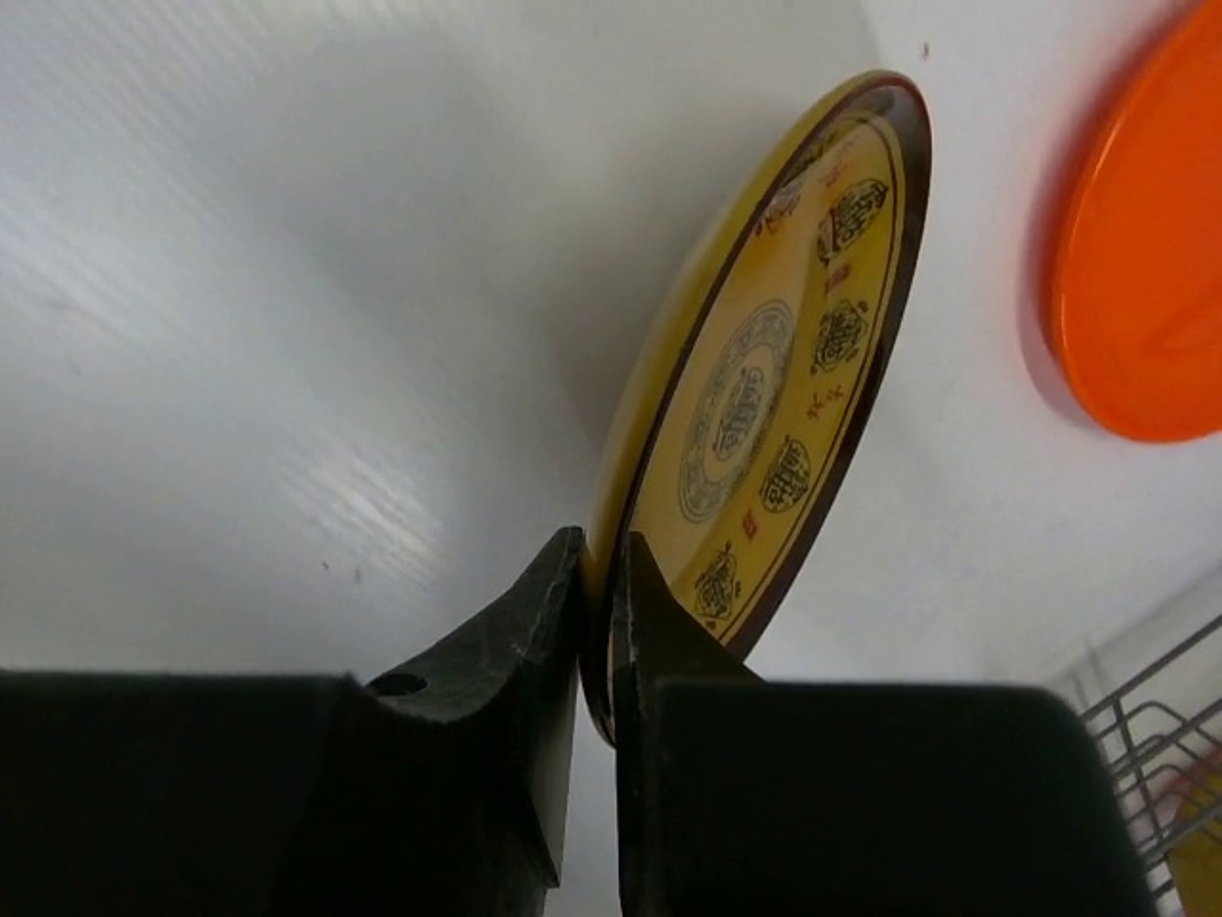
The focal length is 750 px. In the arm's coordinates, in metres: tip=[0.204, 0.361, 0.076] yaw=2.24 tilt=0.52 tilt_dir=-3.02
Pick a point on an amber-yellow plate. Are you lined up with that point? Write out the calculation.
Amber-yellow plate: pixel (753, 386)
Spot straight below the gripper: (544, 434)
Error right in the picture ≈ 0.048 m
Error up in the picture ≈ 0.018 m
Picture right, in the arm's axes = (cos(yaw), sin(yaw)) = (cos(2.24), sin(2.24)) = (-0.620, 0.784)
Picture up, in the arm's axes = (-sin(yaw), cos(yaw)) = (-0.784, -0.620)
Move = error right × picture right + error up × picture up = 0.048 × (-0.620, 0.784) + 0.018 × (-0.784, -0.620) = (-0.044, 0.026) m
New position = tip + move = (0.204, 0.361) + (-0.044, 0.026) = (0.160, 0.387) m
Length of the move = √((-0.044)² + 0.026²) = 0.051 m
Lined up (within 0.02 m)? 0.051 ≥ 0.02, so no
